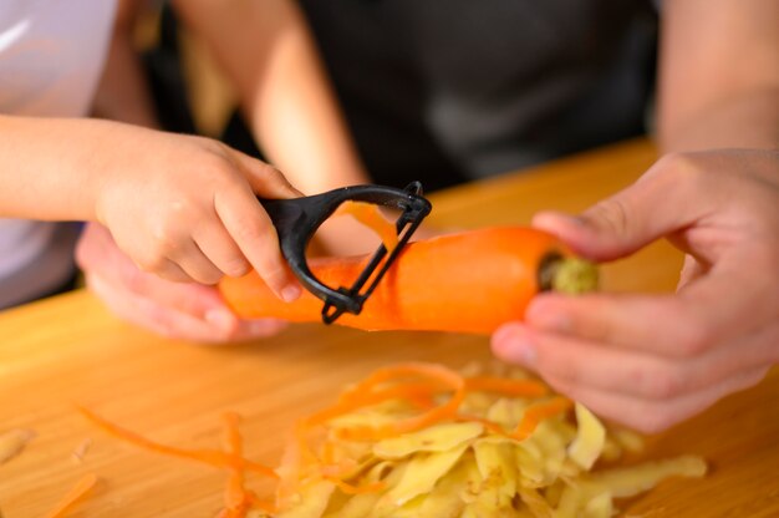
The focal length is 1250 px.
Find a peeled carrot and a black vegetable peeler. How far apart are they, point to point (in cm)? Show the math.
Peeled carrot: pixel (436, 283), depth ≈ 51.7 cm
Black vegetable peeler: pixel (322, 208), depth ≈ 49.8 cm
Gap across the image ≈ 5.5 cm
Depth gap = 51.7 − 49.8 = 1.9 cm
Total distance = √(gap across the image² + depth gap²) = √(5.5² + 1.9²) = 5.8 cm
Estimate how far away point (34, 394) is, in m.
0.609
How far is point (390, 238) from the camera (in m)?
0.515
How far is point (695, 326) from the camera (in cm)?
46.4
